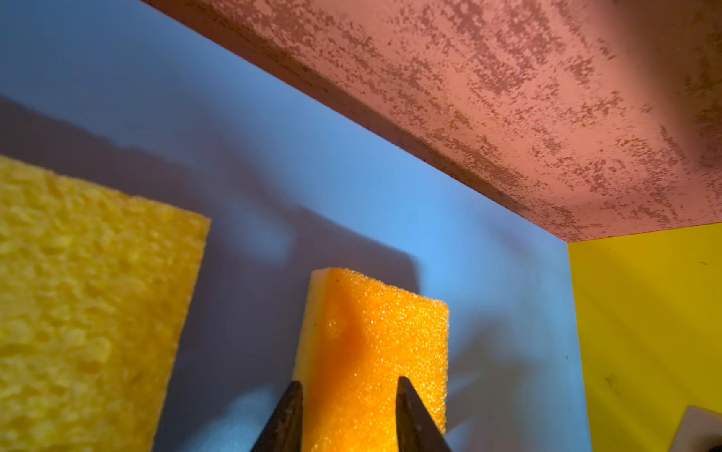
> what's the real distance point (x=159, y=250) to the yellow sponge @ (x=60, y=308)
Measure in centimetres. Roughly is fine. Tell me briefly.
The vector from point (x=159, y=250) to the yellow sponge @ (x=60, y=308) has a length of 2 cm.
> How far does point (x=20, y=348) sit from point (x=254, y=439)? Measure in centimetres. Roughly is fine. Tell me briefly.
A straight line from point (x=254, y=439) to point (x=20, y=348) would be 7 cm long.
> How far into the scene is the yellow sponge @ (x=60, y=308), counting from the camera? Measure in centimetres. Roughly is fine. Tell me briefly.
From the viewpoint of this photo, the yellow sponge @ (x=60, y=308) is 6 cm away.
> Tell me: point (x=631, y=249) or point (x=159, y=250), which is nearer the camera? Tell me briefly.
Depth-wise, of point (x=631, y=249) and point (x=159, y=250), the nearer is point (x=159, y=250).
> Compared with point (x=20, y=348), is point (x=623, y=122) closer to the camera? True or false?
False.
> What is the distance between the camera and point (x=278, y=387)? Measure in centimetres. Roughly is fine. Tell me briefly.
The camera sees point (x=278, y=387) at a depth of 10 cm.
